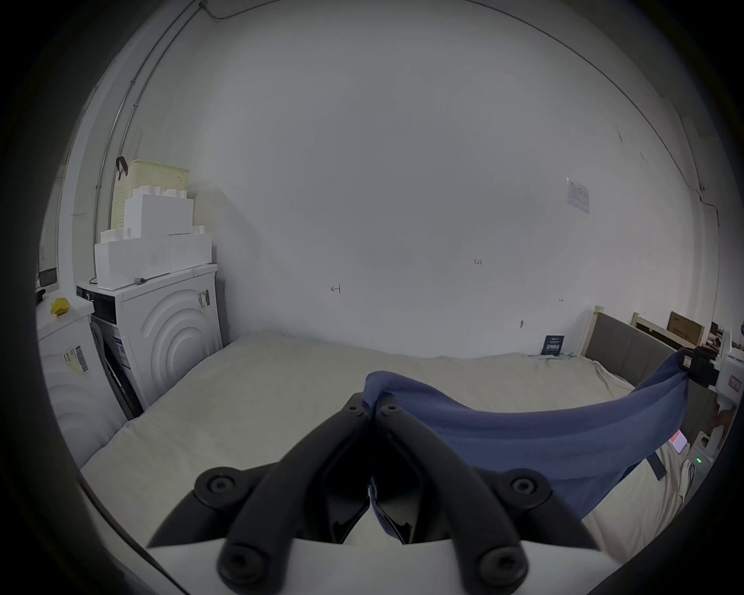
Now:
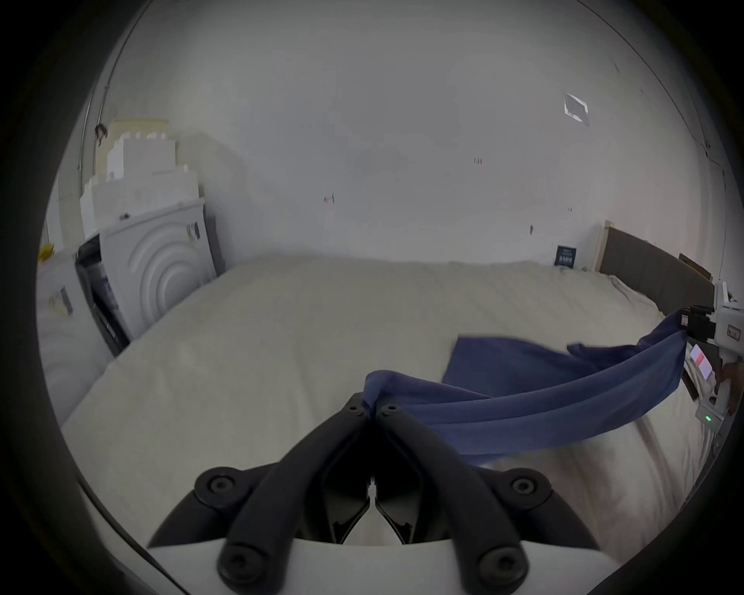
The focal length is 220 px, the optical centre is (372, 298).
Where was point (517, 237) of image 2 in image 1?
[507, 332]
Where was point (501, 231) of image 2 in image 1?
[493, 327]
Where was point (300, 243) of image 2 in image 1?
[304, 326]
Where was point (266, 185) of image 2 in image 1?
[277, 266]
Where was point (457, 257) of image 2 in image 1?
[449, 351]
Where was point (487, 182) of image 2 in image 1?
[484, 283]
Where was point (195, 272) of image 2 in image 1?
[203, 340]
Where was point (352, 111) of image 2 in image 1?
[365, 206]
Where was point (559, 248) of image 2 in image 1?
[547, 337]
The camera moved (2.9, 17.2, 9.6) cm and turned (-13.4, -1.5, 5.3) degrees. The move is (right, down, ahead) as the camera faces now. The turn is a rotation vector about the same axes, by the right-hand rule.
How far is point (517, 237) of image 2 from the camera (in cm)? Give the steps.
Match in image 1: (507, 332)
Lens distortion: too large to triangulate
Depth by eye: about 90.1 cm
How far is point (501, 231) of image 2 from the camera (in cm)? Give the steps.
Match in image 1: (493, 327)
Lens distortion: too large to triangulate
Depth by eye: about 89.4 cm
